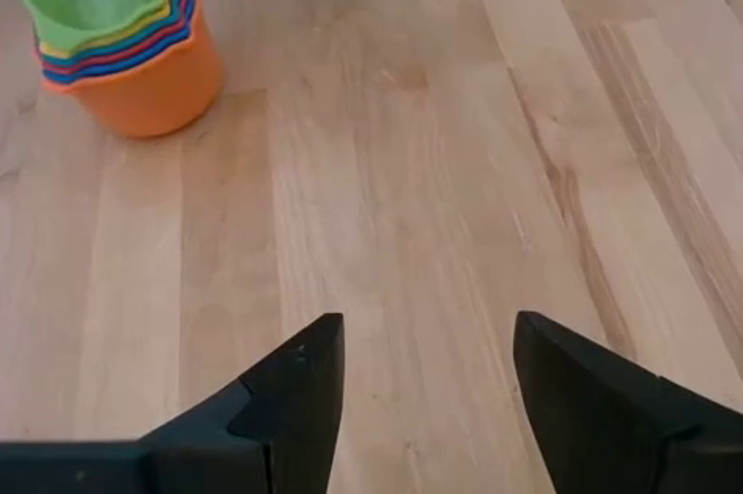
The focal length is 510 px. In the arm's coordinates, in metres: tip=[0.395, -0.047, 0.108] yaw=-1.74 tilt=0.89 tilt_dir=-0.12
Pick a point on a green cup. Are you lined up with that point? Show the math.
Green cup: pixel (85, 0)
Spot straight below the gripper: (428, 442)
Offset right in the picture ≈ -0.159 m
Offset up in the picture ≈ 0.193 m
Picture right, in the arm's axes = (cos(yaw), sin(yaw)) = (cos(-1.74), sin(-1.74)) = (-0.168, -0.986)
Picture up, in the arm's axes = (-sin(yaw), cos(yaw)) = (0.986, -0.168)
Move = offset right * picture right + offset up * picture up = -0.159 * (-0.168, -0.986) + 0.193 * (0.986, -0.168) = (0.217, 0.124) m
New position = tip + move = (0.395, -0.047) + (0.217, 0.124) = (0.612, 0.077) m
Length of the move = sqrt(0.217^2 + 0.124^2) = 0.250 m
Lined up (within 0.02 m)? 0.250 >= 0.02, so no
